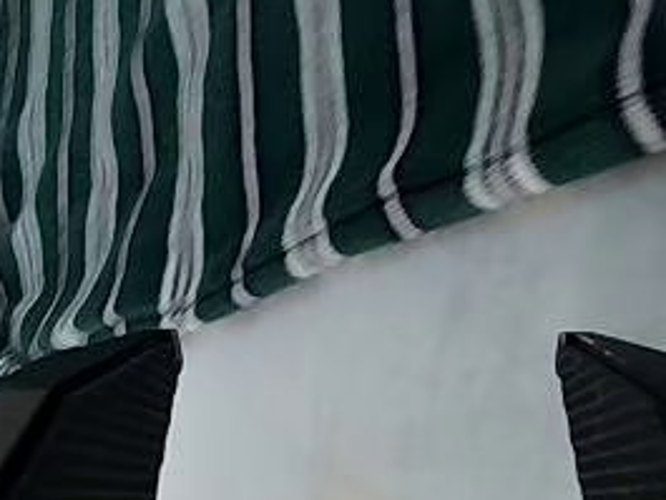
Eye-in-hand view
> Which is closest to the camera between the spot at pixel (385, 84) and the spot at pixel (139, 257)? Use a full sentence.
Between the spot at pixel (385, 84) and the spot at pixel (139, 257), the one more in the foreground is the spot at pixel (385, 84).
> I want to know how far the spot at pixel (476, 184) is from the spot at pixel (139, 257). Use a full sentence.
Between the spot at pixel (476, 184) and the spot at pixel (139, 257), the distance is 10.0 cm.
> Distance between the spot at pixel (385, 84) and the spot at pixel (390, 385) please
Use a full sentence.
The distance from the spot at pixel (385, 84) to the spot at pixel (390, 385) is 5.7 cm.
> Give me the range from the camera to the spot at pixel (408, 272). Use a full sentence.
The depth of the spot at pixel (408, 272) is 13.8 cm.
